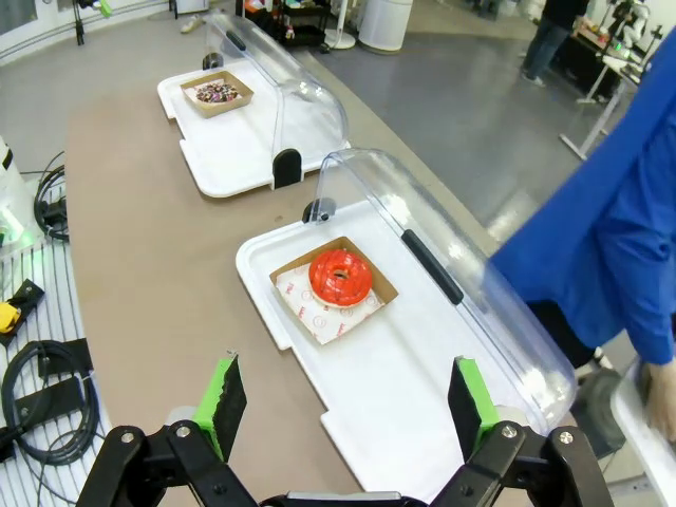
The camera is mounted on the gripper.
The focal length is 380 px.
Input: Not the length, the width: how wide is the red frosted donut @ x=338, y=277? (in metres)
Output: 0.088
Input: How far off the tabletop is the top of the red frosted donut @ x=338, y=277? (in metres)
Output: 0.037
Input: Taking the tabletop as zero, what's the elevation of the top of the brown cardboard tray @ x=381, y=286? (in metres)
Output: 0.029
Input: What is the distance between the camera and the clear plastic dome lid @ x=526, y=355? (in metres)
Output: 0.348
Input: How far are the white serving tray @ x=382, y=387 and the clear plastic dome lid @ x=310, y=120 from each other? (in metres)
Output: 0.458
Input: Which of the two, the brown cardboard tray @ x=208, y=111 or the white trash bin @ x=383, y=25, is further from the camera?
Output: white trash bin
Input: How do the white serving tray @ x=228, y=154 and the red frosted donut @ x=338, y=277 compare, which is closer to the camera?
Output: red frosted donut
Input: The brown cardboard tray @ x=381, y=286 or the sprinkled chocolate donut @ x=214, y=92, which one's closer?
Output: brown cardboard tray
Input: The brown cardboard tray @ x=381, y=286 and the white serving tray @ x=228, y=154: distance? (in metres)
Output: 0.394
